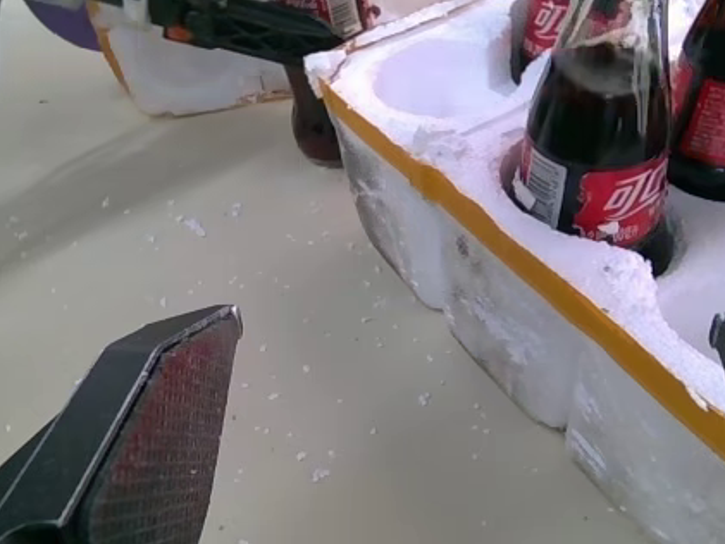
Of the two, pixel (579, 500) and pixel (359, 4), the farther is pixel (359, 4).
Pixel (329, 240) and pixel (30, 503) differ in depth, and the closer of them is pixel (30, 503).
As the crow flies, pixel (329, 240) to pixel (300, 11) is 121 mm.
